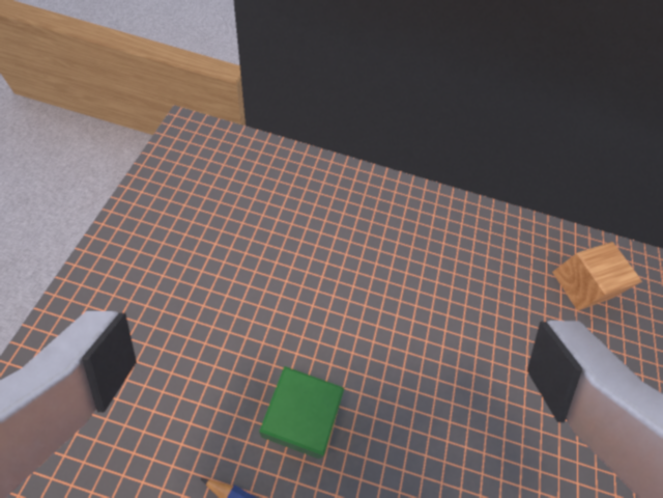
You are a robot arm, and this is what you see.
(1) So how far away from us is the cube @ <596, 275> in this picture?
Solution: Around 28.7 cm.
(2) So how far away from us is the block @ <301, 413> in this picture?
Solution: Around 22.3 cm.
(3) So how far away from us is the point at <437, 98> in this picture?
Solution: Around 47.3 cm.
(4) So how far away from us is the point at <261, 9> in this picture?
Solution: Around 44.3 cm.
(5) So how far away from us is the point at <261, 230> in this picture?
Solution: Around 31.4 cm.
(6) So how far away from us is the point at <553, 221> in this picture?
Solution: Around 34.8 cm.
